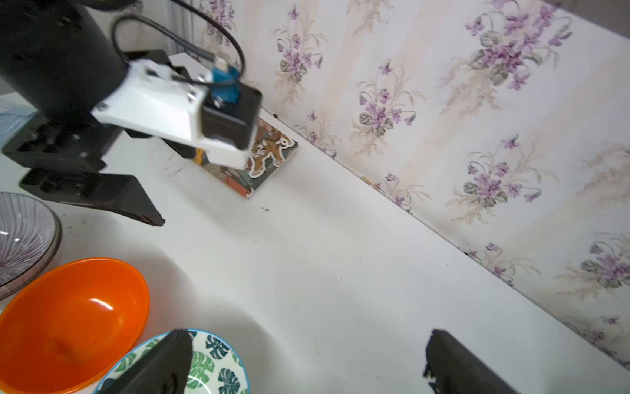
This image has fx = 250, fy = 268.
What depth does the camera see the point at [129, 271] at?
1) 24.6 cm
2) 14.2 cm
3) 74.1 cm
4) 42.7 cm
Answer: 1
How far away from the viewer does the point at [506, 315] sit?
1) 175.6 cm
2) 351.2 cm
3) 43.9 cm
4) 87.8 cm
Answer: 3
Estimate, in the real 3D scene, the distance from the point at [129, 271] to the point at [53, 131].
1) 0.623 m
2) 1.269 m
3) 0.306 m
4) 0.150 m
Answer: 4
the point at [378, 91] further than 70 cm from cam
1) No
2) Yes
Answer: 1
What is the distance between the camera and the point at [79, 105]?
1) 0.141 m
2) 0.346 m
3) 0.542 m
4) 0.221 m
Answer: 1
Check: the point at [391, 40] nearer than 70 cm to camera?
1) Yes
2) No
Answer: 1
